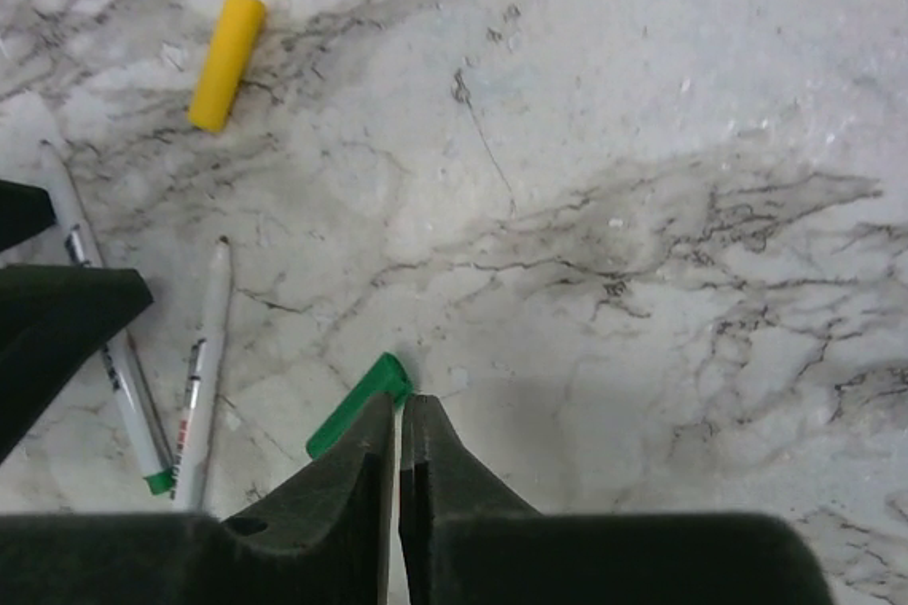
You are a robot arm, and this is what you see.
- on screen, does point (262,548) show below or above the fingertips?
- below
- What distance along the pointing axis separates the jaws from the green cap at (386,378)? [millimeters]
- 30 millimeters
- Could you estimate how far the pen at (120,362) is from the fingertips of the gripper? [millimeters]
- 128 millimeters
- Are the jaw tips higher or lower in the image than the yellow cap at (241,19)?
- lower
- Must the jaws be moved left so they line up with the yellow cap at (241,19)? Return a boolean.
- true
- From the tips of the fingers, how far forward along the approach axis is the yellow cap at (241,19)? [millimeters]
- 109 millimeters
